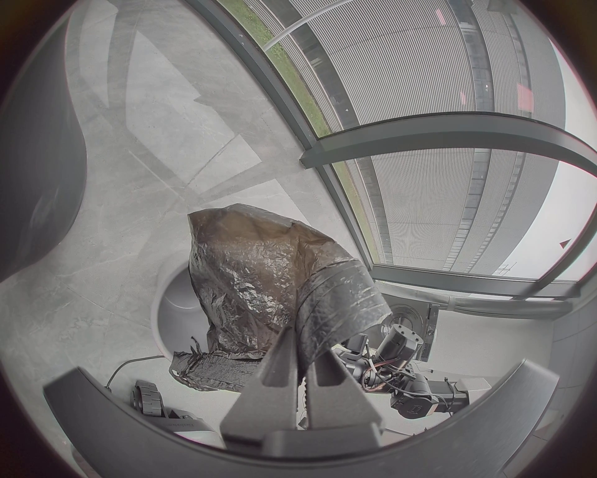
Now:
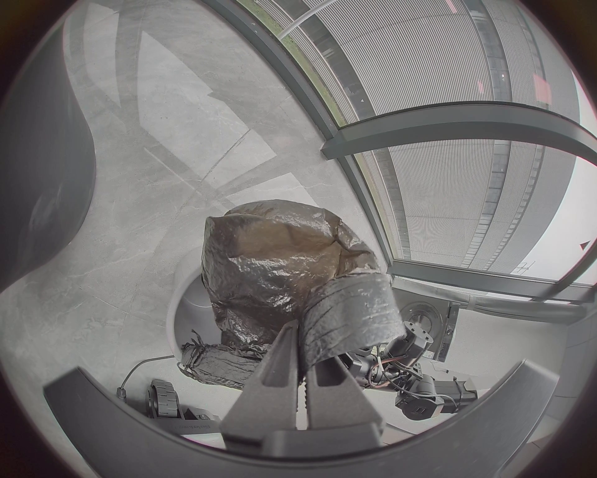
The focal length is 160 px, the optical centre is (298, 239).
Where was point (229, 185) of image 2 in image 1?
[210, 193]
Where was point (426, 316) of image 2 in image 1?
[407, 318]
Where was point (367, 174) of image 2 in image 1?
[344, 182]
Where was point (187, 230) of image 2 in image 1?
[170, 234]
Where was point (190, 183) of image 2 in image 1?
[173, 189]
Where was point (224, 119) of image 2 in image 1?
[208, 129]
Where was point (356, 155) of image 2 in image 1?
[335, 164]
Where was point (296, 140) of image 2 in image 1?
[276, 150]
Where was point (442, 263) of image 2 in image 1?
[420, 266]
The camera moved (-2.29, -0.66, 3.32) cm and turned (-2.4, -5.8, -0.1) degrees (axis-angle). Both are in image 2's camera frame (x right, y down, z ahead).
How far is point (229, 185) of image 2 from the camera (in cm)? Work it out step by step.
Match in image 1: (210, 193)
Lens distortion: too large to triangulate
Depth ≈ 41.5 cm
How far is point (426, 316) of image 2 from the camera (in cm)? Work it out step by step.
Match in image 1: (407, 318)
Lens distortion: too large to triangulate
Depth ≈ 126.2 cm
